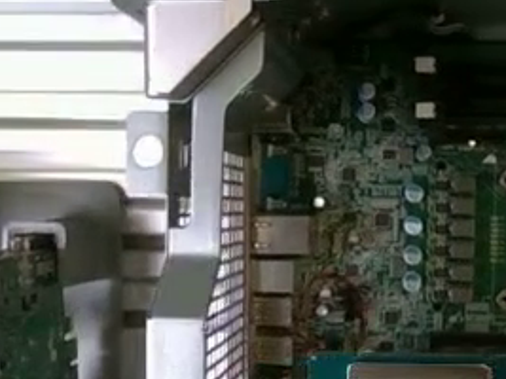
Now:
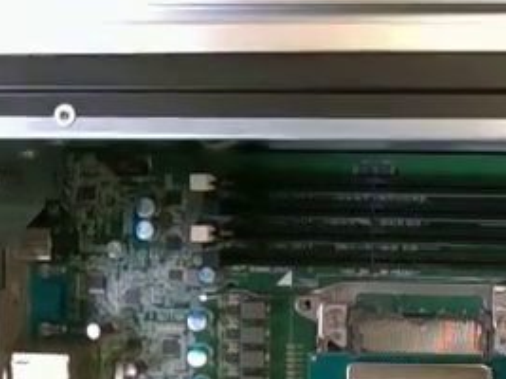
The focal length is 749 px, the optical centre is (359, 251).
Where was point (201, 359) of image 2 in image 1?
[417, 227]
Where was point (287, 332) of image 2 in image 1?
[491, 206]
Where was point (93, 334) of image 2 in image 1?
[316, 207]
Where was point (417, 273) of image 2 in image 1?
out of view
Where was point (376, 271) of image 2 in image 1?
out of view
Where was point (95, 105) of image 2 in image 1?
out of view
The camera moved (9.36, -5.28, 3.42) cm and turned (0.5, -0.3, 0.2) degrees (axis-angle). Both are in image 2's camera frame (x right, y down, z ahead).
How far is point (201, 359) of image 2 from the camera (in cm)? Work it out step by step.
Same point in image 1: (417, 227)
Lens distortion: small
With the camera's turn undone = (417, 227) rotated by (-0.5, 0.3, -0.2) degrees = (421, 233)
Shift in x = 421 − 201 = 220 px
Pixels from centre = 421 − 359 = 62 px
Depth = (focal length × move right − pixels from centre × move ahead) ÷ shift = (749 × 9.36 − 62 × 3.42) ÷ 220 = (7010.64 − 212.04) ÷ 220 = 6798.6 ÷ 220 = 30.9 cm
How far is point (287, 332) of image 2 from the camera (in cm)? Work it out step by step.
Same point in image 1: (491, 206)
Lens distortion: small
With the camera's turn undone = (491, 206) rotated by (-0.5, 0.3, -0.2) degrees = (495, 212)
Shift in x = 495 − 287 = 208 px
Pixels from centre = 495 − 359 = 136 px
Depth = (focal length × move right − pixels from centre × move ahead) ÷ shift = (749 × 9.36 − 136 × 3.42) ÷ 208 = (7010.64 − 465.12) ÷ 208 = 6545.52 ÷ 208 = 31.5 cm
